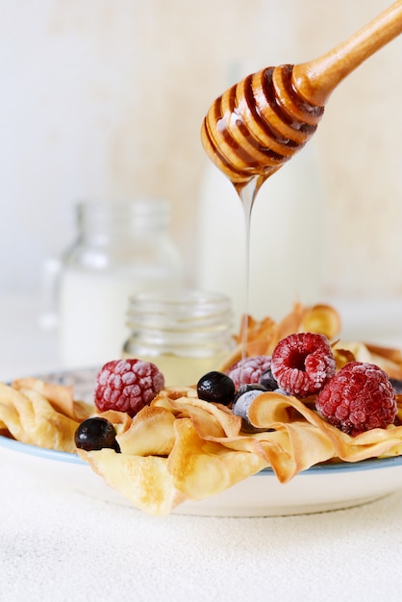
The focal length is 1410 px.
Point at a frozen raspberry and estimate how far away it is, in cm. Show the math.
Location: (358, 398)
Endpoints: (315, 403), (394, 394)
Size in the image = √((394 − 315)² + (403 − 394)²) = 80 px
Actual size ≈ 2.7 cm
Distance from the camera = focal length × actual size ÷ size in the image = 1410 × 2.7 ÷ 80 = 47.6 cm
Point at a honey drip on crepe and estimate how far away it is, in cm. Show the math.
Location: (248, 207)
Endpoints: (242, 380), (254, 178)
Size in the image = √((254 − 242)² + (380 − 178)²) = 202 px
Actual size ≈ 7.3 cm
Distance from the camera = focal length × actual size ÷ size in the image = 1410 × 7.3 ÷ 202 = 51.0 cm
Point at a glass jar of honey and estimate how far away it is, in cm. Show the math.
Location: (180, 333)
Endpoints: (129, 327), (233, 337)
Size in the image = √((233 − 129)² + (337 − 327)²) = 104 px
Actual size ≈ 4.6 cm
Distance from the camera = focal length × actual size ÷ size in the image = 1410 × 4.6 ÷ 104 = 62.4 cm
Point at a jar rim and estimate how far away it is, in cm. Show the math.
Location: (180, 310)
Endpoints: (128, 310), (231, 310)
Size in the image = 231 − 128 = 103 px
Actual size ≈ 4.6 cm
Distance from the camera = focal length × actual size ÷ size in the image = 1410 × 4.6 ÷ 103 = 63.0 cm
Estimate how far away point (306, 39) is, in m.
1.02
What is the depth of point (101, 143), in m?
1.03
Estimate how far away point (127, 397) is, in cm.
50.2
